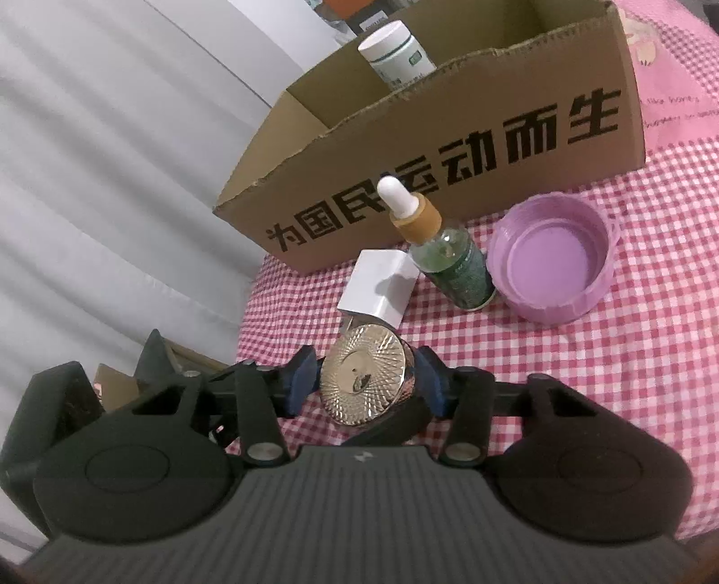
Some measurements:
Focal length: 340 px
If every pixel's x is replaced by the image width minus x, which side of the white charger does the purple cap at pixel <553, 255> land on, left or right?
Left
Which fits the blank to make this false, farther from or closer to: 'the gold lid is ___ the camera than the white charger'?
Farther from
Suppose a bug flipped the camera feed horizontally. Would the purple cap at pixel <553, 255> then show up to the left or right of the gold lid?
Left
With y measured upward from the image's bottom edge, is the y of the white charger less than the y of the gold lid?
No
